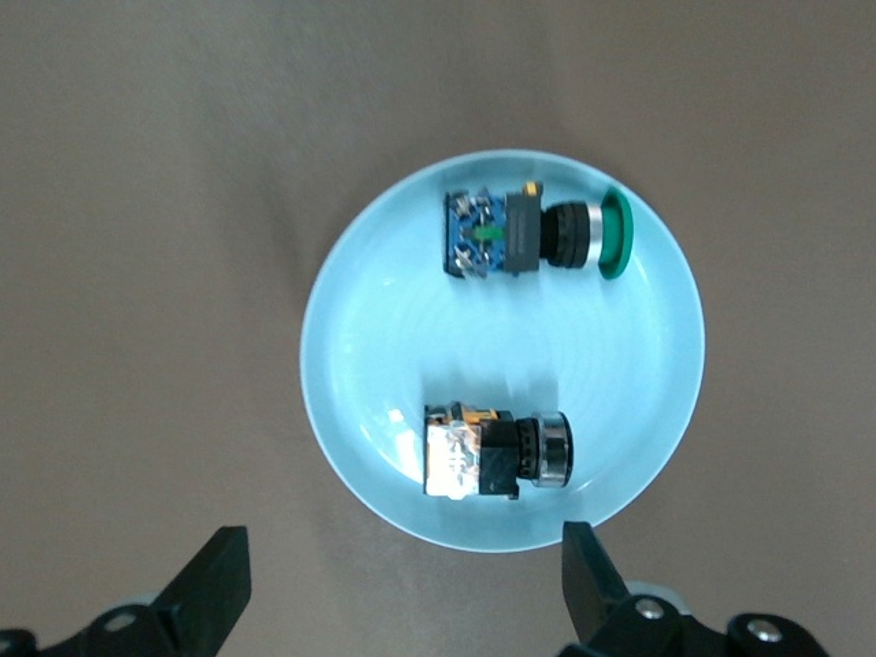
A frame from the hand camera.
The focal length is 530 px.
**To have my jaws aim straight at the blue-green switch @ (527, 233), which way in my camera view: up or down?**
up

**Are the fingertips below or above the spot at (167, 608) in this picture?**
above

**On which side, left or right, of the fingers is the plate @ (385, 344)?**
left

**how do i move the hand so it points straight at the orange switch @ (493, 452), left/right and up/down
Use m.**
right 0.032, up 0.005

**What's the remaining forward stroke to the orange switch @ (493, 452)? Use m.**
0.067

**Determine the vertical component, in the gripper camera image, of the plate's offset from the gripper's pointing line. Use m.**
up 0.050

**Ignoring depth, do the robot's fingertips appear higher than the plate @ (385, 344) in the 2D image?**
no

